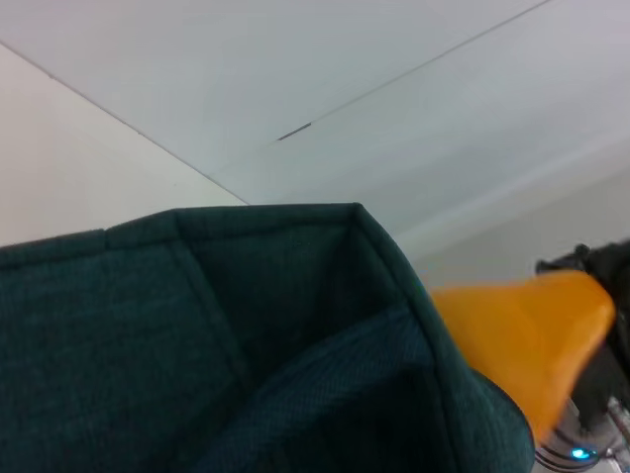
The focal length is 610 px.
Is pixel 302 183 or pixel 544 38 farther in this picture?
pixel 302 183

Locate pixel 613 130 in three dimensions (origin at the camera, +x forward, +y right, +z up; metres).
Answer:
(1.261, 0.601, 0.213)

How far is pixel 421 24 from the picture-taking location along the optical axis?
626mm

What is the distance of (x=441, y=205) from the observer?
1311mm

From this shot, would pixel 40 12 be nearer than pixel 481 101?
Yes

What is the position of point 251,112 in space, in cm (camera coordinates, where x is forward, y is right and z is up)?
(66.7, -6.8, 13.4)

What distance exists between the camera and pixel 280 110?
27.02 inches

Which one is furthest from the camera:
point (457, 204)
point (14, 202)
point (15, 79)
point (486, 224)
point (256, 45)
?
point (486, 224)

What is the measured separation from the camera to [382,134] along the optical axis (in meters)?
0.851

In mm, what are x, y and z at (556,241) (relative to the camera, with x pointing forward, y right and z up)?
(1731, 672, -13)

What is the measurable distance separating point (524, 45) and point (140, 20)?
481 millimetres

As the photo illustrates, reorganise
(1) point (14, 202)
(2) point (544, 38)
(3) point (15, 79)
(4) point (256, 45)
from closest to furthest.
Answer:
(1) point (14, 202)
(3) point (15, 79)
(4) point (256, 45)
(2) point (544, 38)

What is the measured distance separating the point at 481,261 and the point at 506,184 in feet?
1.481

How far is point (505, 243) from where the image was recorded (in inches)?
68.89

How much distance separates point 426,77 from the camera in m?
0.739

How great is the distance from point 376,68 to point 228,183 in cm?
25.6

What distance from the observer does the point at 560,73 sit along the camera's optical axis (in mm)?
876

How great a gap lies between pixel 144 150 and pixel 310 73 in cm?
18.6

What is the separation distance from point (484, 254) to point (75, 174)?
1.452m

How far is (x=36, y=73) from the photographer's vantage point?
479 millimetres

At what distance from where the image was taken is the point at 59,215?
41.9 cm

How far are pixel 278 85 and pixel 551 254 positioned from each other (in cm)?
131.4
